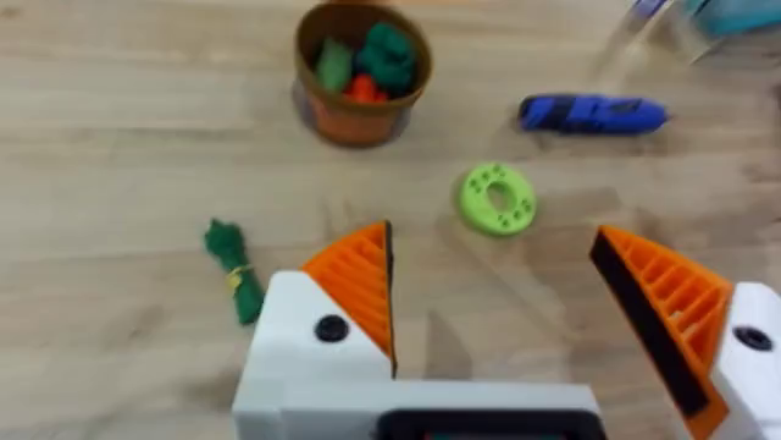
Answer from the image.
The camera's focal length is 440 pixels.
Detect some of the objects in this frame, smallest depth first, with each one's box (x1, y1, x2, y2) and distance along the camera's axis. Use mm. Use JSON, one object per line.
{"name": "dark green object", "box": [204, 219, 264, 325], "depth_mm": 413}
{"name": "brown pot", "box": [295, 1, 432, 145], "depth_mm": 447}
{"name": "dark green object", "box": [356, 22, 416, 97], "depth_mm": 450}
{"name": "dark green object", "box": [316, 38, 353, 93], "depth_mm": 458}
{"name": "red object", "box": [345, 75, 387, 103], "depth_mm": 462}
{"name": "light green object", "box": [459, 163, 537, 236], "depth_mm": 504}

